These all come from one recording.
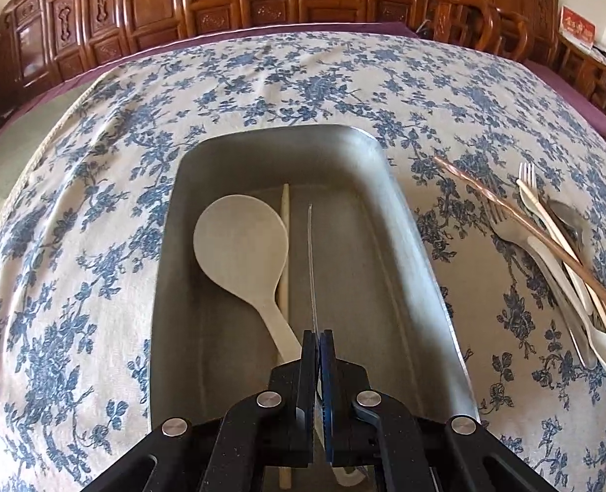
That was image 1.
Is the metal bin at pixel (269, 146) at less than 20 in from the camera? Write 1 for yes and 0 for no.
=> 1
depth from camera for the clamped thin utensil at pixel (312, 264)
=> Approximately 7.4 in
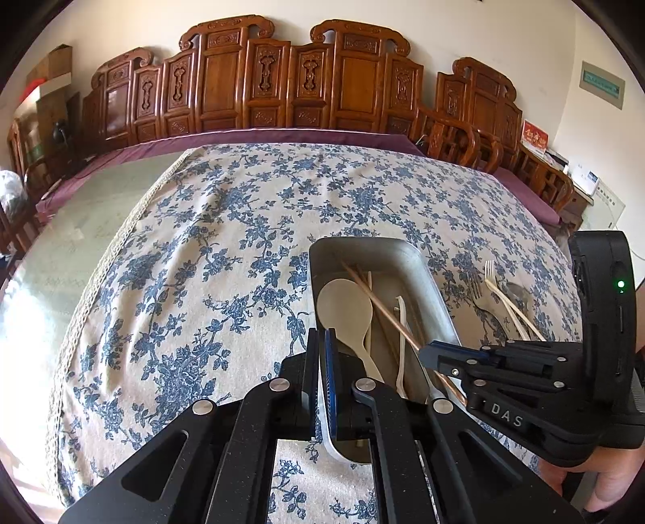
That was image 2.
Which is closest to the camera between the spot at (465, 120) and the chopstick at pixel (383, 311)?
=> The chopstick at pixel (383, 311)
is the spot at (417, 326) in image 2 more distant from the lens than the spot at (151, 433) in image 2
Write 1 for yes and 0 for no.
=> 1
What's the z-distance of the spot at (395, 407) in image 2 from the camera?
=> Approximately 2.6 in
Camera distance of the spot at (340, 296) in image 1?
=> Approximately 6.9 in
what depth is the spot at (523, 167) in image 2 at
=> Approximately 43.8 in
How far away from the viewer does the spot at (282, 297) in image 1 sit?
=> Approximately 6.7 in
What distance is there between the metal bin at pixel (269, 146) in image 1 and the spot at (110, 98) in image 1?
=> Approximately 15.3 in
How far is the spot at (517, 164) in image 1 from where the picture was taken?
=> Approximately 10.1 in
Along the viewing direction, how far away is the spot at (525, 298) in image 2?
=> Approximately 11.8 in
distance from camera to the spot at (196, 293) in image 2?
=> Approximately 10.2 in
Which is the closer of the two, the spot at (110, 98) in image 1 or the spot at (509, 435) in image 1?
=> The spot at (509, 435) in image 1
